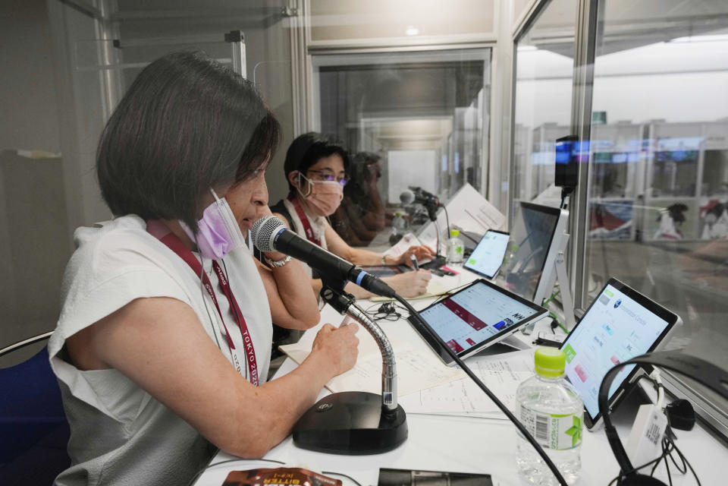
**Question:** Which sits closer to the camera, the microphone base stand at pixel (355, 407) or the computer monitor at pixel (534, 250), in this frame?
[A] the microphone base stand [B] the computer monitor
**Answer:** A

